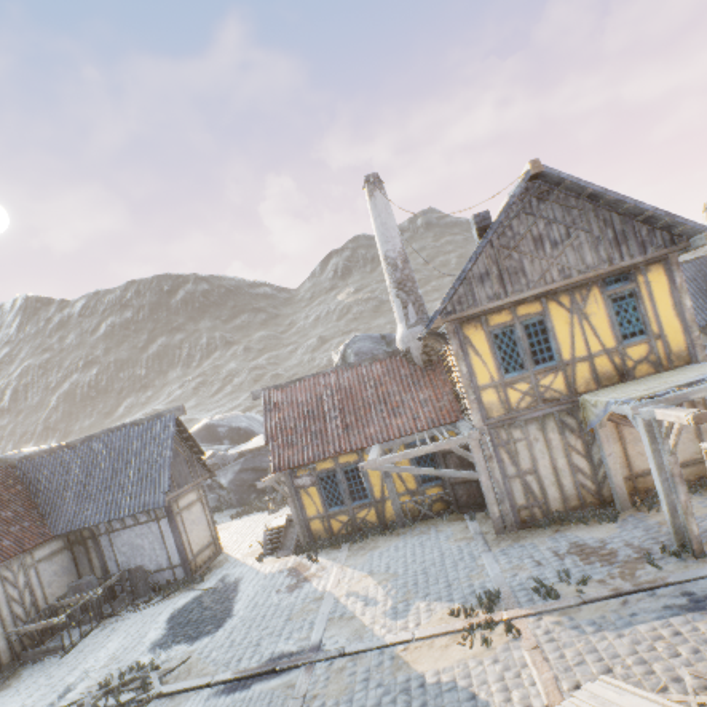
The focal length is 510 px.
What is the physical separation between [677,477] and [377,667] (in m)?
6.66

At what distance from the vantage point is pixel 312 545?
55.3 feet

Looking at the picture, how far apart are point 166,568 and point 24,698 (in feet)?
19.8

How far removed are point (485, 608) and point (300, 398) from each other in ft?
34.9

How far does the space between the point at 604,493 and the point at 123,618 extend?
1463cm

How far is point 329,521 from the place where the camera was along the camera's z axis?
17085 mm

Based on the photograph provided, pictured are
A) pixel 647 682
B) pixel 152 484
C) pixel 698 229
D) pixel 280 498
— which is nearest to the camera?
pixel 647 682

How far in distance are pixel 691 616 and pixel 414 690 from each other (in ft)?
15.0

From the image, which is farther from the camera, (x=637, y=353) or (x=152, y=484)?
(x=152, y=484)

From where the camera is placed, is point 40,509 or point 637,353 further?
point 40,509

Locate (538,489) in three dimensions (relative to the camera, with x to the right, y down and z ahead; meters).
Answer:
(4.91, 3.68, 13.60)

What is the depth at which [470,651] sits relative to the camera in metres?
8.60

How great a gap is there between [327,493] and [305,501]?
839mm

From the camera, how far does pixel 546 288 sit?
13.4 m

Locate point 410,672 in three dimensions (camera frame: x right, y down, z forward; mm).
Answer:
(988, 5551, 8436)

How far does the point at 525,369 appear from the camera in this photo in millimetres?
13716

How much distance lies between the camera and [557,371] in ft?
44.7

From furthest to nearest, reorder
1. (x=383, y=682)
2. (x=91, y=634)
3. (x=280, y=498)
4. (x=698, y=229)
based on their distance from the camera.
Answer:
(x=280, y=498) > (x=91, y=634) > (x=698, y=229) > (x=383, y=682)

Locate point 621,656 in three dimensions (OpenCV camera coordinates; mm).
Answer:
(4013, 4580, 7492)

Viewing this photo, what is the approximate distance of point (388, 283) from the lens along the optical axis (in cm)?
1915

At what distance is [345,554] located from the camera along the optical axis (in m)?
15.5

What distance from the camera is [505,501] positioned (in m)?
13.7
